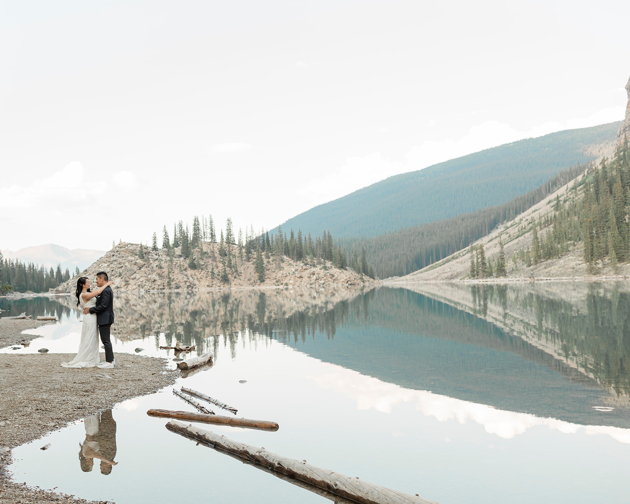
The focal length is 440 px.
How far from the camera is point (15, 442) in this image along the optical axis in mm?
11688

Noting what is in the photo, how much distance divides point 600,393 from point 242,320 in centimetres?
3806

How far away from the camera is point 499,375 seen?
65.4 ft

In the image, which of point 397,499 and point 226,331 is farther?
point 226,331

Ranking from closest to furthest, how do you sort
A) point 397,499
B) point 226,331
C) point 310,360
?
point 397,499 → point 310,360 → point 226,331

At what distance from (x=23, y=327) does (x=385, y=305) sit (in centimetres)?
4662

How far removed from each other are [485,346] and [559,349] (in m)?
4.13

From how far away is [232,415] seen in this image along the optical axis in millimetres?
14781

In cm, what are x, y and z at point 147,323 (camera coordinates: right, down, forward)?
(-1902, 807, 4972)

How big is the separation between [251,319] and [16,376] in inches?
1283

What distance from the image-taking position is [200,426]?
45.2 ft

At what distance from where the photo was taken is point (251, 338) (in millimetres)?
34531

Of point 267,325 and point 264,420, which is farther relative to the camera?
point 267,325

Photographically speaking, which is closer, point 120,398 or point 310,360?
point 120,398

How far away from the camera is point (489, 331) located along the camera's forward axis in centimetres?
3303

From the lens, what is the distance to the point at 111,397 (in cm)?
1652

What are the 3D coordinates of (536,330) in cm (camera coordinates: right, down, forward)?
(1601, 572, 3170)

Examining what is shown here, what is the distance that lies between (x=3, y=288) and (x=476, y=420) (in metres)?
57.1

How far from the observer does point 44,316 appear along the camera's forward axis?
59594 mm

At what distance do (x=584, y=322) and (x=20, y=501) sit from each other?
3654 centimetres

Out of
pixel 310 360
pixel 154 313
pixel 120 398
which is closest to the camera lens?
pixel 120 398

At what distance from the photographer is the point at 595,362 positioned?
2094 centimetres

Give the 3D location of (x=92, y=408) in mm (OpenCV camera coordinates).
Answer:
(-7638, 5365, 15047)
